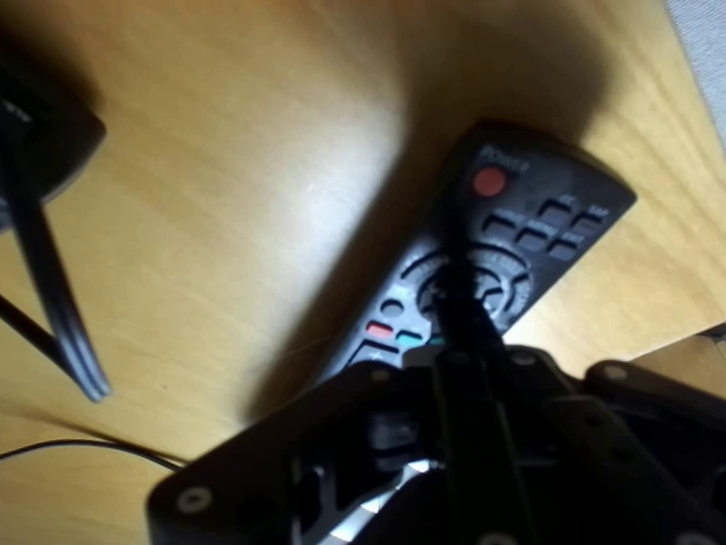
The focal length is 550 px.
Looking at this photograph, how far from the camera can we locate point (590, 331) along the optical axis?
0.217 m

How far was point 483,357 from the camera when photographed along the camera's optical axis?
0.132m

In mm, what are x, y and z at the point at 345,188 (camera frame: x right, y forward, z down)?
(-5, 165, -25)

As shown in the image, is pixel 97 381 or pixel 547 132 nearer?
pixel 97 381

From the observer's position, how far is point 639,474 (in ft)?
0.271

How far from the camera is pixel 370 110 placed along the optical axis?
149mm

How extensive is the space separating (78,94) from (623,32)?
0.452 ft

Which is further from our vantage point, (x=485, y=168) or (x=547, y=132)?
(x=547, y=132)

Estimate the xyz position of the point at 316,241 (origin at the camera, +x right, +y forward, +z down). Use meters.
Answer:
(-0.015, 0.179, -0.010)

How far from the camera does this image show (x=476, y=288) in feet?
0.536

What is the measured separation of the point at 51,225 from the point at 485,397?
0.461 ft

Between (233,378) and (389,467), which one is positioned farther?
(233,378)

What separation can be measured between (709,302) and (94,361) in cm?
20.9

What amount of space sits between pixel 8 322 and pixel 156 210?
0.050 m

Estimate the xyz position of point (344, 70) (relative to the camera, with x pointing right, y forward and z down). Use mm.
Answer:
(-5, 140, -51)

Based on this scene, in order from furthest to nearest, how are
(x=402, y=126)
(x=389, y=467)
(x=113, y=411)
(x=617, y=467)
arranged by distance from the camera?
1. (x=113, y=411)
2. (x=402, y=126)
3. (x=389, y=467)
4. (x=617, y=467)

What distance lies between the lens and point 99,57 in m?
0.135

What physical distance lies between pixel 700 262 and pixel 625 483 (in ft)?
0.471

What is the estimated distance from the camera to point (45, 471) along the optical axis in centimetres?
28.2

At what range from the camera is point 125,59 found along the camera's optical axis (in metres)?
0.136

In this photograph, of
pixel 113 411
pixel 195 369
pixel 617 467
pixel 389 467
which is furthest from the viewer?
pixel 113 411

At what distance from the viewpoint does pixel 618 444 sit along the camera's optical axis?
0.298 feet

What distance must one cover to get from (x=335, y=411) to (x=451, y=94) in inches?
3.49
